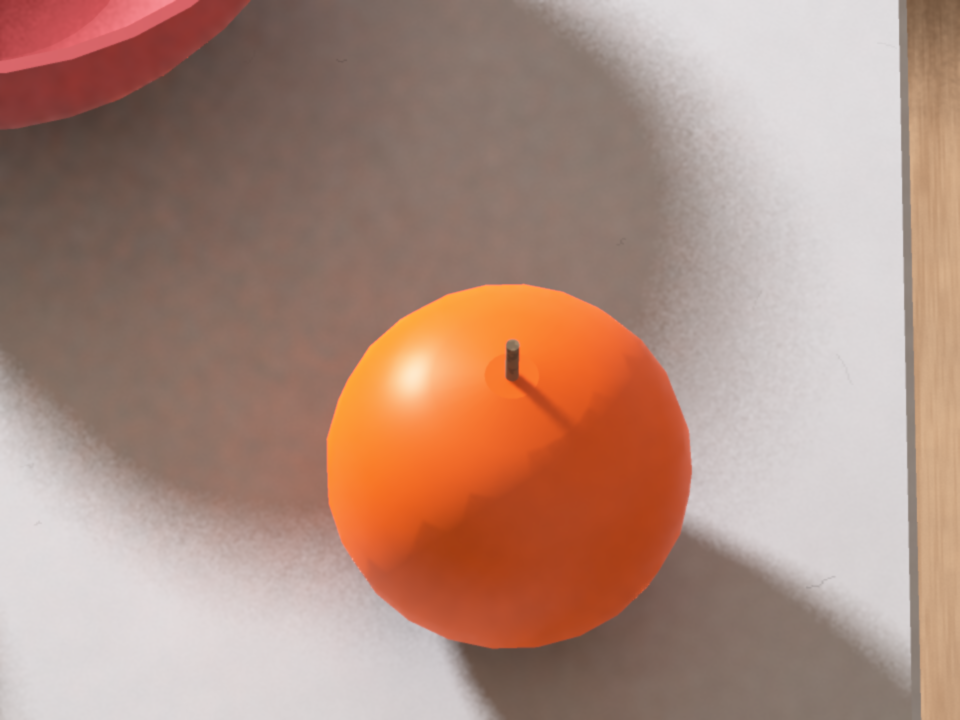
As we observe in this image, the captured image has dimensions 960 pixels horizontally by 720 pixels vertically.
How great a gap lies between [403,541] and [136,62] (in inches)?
4.70

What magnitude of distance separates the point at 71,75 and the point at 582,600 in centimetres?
14.6

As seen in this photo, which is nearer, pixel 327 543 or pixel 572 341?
pixel 572 341

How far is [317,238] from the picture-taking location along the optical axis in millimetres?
750

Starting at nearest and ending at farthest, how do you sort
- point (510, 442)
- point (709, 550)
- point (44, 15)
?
point (510, 442) < point (709, 550) < point (44, 15)

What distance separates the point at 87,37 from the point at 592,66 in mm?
107

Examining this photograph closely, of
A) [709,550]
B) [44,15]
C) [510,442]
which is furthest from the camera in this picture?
[44,15]

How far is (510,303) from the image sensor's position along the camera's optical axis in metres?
0.672

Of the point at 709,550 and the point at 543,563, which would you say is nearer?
the point at 543,563

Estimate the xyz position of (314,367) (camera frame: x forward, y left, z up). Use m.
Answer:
(0.733, 0.033, -0.002)

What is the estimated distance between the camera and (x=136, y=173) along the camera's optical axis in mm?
759

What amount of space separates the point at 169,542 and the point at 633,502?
0.102 meters

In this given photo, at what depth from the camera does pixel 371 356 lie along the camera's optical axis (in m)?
0.676

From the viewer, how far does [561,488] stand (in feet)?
2.140

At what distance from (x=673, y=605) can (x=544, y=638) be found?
41 mm

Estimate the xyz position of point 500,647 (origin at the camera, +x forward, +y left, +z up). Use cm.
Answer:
(67.7, -0.4, -5.3)

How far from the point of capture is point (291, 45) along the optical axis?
2.550ft

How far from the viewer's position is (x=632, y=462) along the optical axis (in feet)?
2.163

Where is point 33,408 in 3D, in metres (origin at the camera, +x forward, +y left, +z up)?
(0.727, 0.088, -0.010)

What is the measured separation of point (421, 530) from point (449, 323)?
0.129 feet

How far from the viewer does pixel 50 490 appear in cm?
71.7

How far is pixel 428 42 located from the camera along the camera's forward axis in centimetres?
77.8

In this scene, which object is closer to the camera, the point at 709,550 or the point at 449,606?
the point at 449,606
